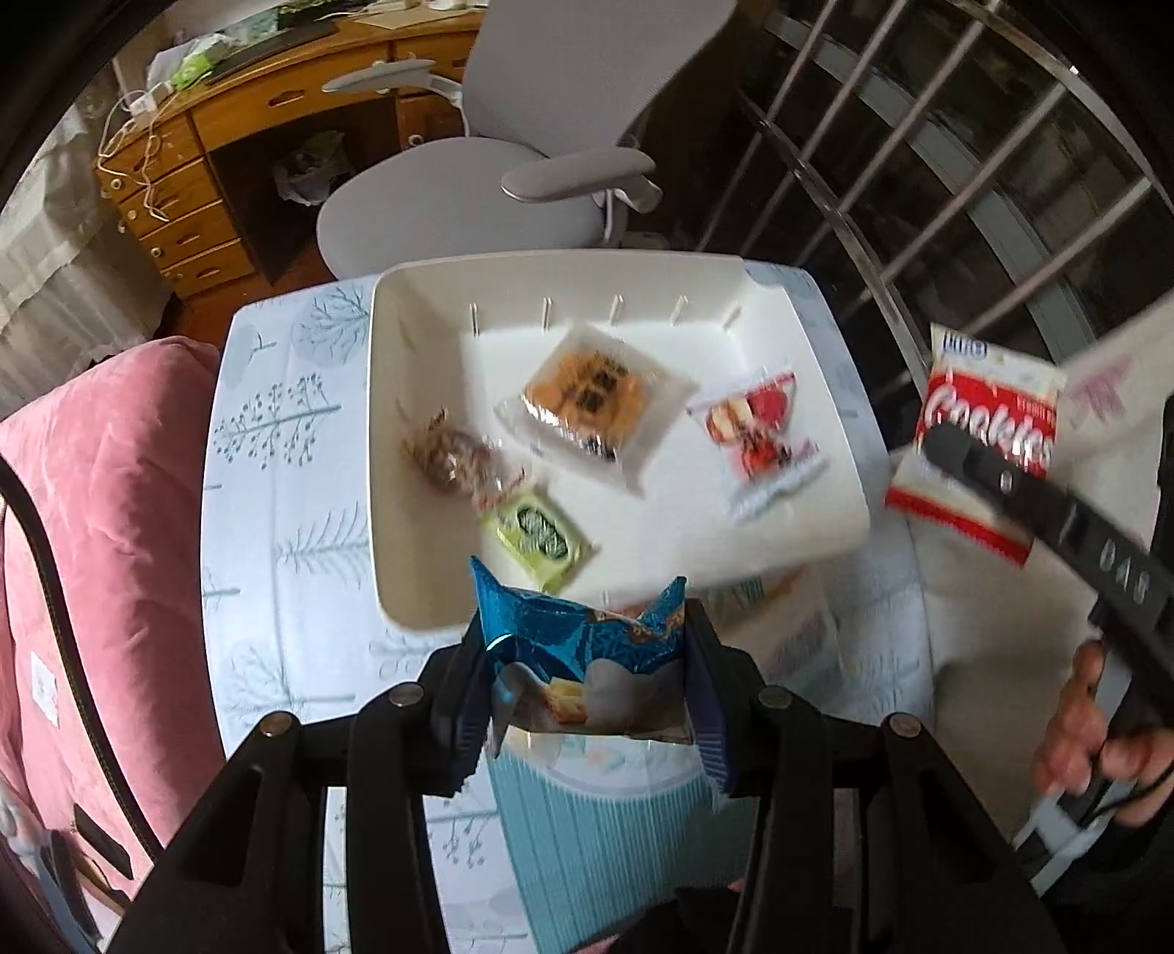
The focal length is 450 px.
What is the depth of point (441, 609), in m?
0.292
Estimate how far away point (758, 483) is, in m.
0.320
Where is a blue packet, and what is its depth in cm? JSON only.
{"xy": [572, 667], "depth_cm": 9.5}
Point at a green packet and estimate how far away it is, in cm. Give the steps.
Location: (540, 538)
Endpoints: (509, 498), (571, 575)
Span in pixels = sqrt((571 - 509)^2 + (575 - 498)^2) = 99 px
Physical span: about 6.7 cm
Distance = focal length * physical span / span in pixels = 450 * 6.7 / 99 = 30.5 cm
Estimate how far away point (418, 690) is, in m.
0.078
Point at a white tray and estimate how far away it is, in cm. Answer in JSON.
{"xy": [695, 312], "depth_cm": 38.2}
